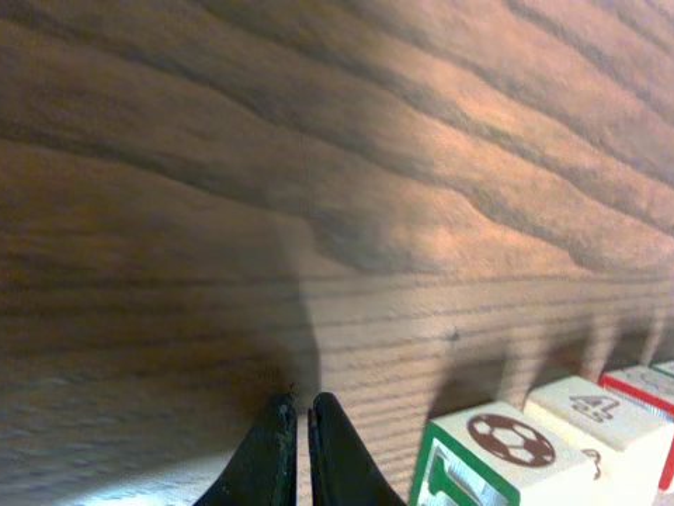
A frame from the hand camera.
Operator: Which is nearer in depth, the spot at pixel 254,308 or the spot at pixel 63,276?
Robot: the spot at pixel 63,276
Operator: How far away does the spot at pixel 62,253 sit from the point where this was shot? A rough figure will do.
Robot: about 6 centimetres
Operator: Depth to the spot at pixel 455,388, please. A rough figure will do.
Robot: about 13 centimetres
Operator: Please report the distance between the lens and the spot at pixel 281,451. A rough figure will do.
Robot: about 7 centimetres
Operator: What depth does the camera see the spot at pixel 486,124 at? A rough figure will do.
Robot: about 11 centimetres
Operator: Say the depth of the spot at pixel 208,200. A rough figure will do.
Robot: about 8 centimetres
